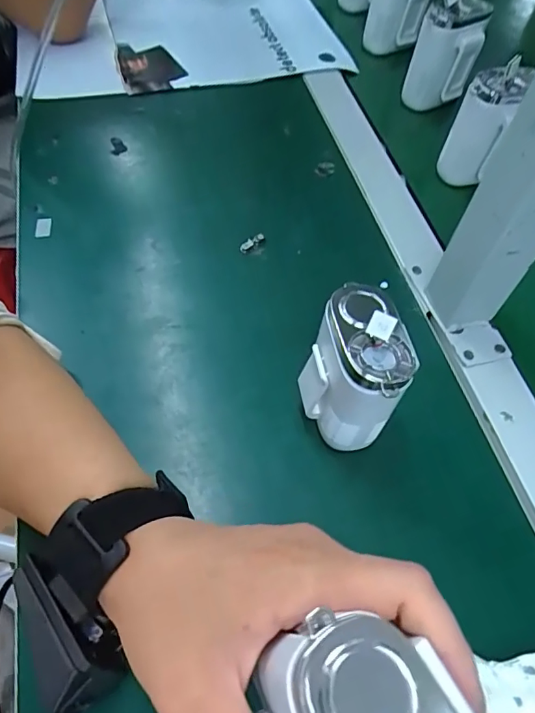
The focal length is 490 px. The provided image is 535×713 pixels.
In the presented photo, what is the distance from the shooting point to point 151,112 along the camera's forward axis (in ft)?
1.748

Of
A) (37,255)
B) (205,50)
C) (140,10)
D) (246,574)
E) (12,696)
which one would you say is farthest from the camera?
(205,50)

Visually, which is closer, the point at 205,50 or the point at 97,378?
the point at 97,378

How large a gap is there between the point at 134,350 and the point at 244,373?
80 millimetres

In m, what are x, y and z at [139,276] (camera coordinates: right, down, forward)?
(-0.101, -0.060, 0.389)

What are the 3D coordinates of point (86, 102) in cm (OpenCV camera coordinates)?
(-19.2, -26.3, 53.7)

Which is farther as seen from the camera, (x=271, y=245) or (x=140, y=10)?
(x=140, y=10)

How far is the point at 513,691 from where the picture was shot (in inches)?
8.96

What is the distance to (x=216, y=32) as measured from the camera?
0.686 m

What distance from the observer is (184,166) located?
469mm

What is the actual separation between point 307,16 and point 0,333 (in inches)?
25.19

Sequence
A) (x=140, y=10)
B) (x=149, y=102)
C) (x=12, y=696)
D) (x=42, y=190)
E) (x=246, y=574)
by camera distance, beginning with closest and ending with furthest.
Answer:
(x=246, y=574)
(x=12, y=696)
(x=42, y=190)
(x=149, y=102)
(x=140, y=10)

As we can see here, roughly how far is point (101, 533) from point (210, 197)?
1.081 feet

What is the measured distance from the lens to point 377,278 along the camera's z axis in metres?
0.399

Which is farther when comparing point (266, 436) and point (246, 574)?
point (266, 436)

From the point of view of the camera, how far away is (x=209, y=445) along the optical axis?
0.304 metres

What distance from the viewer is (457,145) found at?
0.459 metres

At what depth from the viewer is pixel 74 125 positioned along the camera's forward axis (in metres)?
0.501

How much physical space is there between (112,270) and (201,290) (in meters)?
0.077

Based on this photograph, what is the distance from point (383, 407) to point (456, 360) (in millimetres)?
109

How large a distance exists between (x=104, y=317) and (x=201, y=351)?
75 mm

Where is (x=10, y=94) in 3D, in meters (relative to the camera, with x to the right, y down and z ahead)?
(-0.344, -0.344, 0.678)

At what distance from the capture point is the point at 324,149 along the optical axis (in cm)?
48.1
